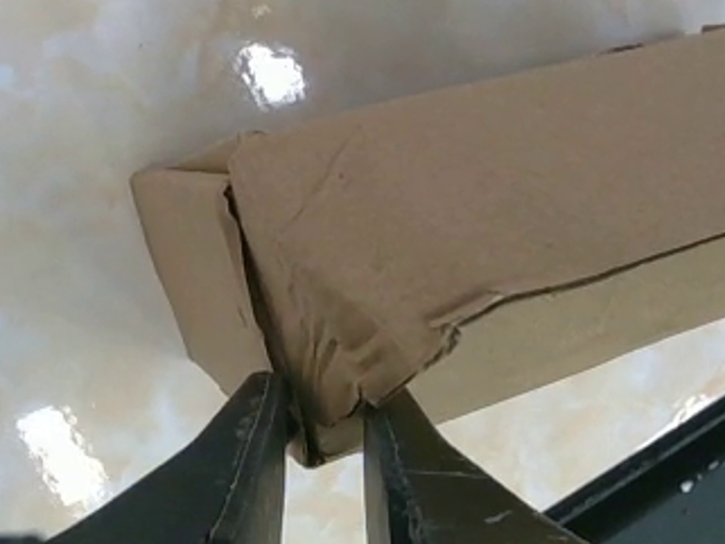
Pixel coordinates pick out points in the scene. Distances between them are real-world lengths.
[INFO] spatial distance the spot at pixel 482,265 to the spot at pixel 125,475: 14.1 centimetres
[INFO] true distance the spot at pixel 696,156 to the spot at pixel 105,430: 15.6 centimetres
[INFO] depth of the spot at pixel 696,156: 14.2 centimetres
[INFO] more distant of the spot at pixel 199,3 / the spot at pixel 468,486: the spot at pixel 199,3
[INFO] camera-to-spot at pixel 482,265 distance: 12.4 centimetres
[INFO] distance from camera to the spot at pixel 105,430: 22.4 centimetres
